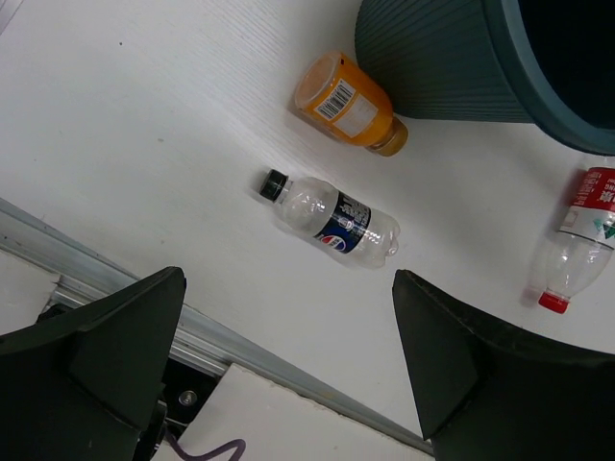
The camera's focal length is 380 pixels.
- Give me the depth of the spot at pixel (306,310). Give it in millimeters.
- Maybe 459 millimeters.
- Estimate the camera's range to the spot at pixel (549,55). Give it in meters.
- 0.319 meters or so.
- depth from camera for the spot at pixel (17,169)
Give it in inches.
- Roughly 14.1 inches from the viewpoint.
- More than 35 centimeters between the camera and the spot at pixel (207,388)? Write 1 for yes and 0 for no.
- 1
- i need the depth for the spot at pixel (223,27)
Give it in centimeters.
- The depth is 36.7 centimeters.
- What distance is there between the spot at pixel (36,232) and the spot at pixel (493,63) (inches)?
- Roughly 16.6 inches.
